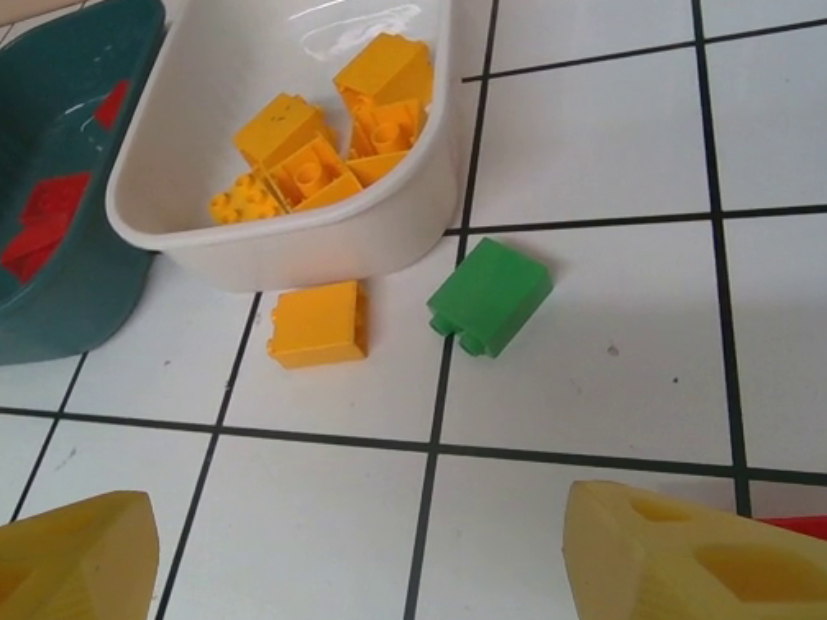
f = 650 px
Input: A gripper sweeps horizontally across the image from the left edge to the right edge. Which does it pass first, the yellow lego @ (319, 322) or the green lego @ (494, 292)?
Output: the yellow lego
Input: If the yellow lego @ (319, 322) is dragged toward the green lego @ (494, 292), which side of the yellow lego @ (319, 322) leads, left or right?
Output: right
